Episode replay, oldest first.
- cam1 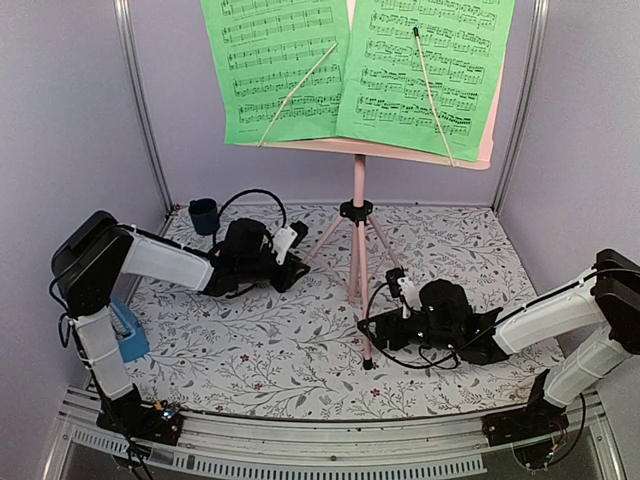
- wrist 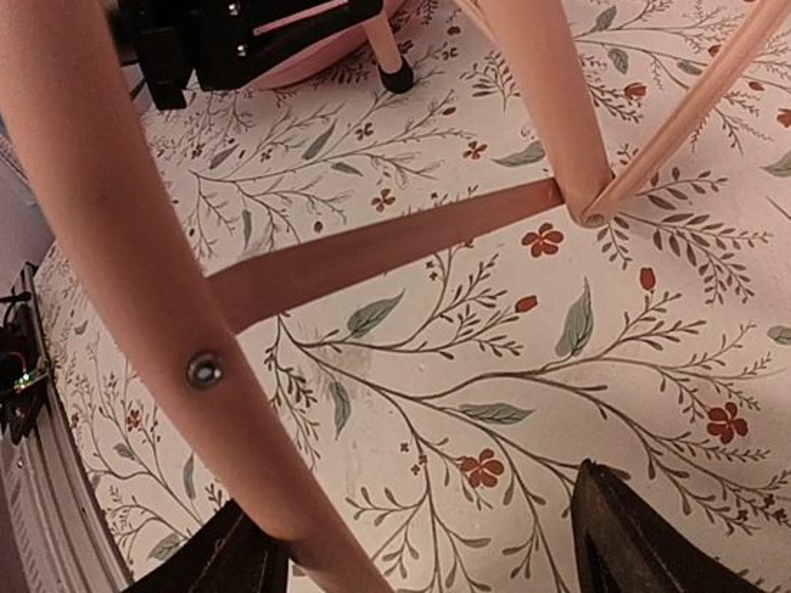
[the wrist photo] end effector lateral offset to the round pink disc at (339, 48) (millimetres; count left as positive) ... 62
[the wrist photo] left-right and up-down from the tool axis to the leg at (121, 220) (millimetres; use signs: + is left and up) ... 31, 71
